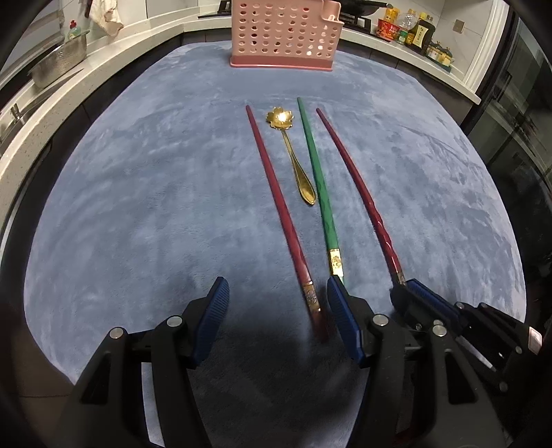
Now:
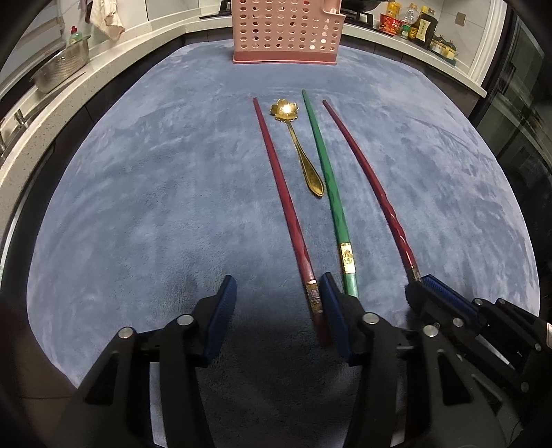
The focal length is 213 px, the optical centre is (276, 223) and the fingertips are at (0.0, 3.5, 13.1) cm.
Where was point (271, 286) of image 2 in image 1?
[266, 288]
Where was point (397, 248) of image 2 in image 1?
[383, 254]
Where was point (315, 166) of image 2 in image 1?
[307, 174]
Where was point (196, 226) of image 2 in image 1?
[195, 230]
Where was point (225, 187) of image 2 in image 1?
[223, 192]
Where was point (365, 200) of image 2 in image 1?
[354, 207]
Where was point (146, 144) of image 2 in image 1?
[145, 147]
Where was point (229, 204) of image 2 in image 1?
[227, 209]
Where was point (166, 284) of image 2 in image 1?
[167, 284]
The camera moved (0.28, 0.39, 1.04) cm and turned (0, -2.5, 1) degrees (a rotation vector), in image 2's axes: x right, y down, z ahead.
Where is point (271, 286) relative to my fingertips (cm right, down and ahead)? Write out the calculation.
In image 1: (266, 288)
Lens distortion: small
Corrected for the turn = (266, 288) rotated by (0, 2.5, -1) degrees = (276, 288)
Parallax in x = 276 − 271 = 5 px, too small to triangulate
Depth ≈ 12.1 cm
Right of the camera = (x − centre x) × depth ÷ focal length = (271 − 276) × 12.1 ÷ 213 = -0.3 cm
Down from the camera = (y − centre y) × depth ÷ focal length = (286 − 223) × 12.1 ÷ 213 = 3.6 cm
Offset = (right, down, depth) − fingertips = (-0.3, 3.6, 12.1) − (0.0, 3.5, 13.1) = (-0.3, 0.1, -1.0) cm
Is that point where the fingertips would close? yes
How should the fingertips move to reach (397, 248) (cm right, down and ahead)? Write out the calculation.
In image 1: (383, 254)
Lens distortion: too large to triangulate
Depth ≈ 13.4 cm
Right of the camera ≈ 8.6 cm
Down from the camera ≈ 1.8 cm
Offset = (right, down, depth) − fingertips = (8.6, 1.8, 13.4) − (0.0, 3.5, 13.1) = (8.6, -1.7, 0.3) cm
Is that point where the fingertips would close? no
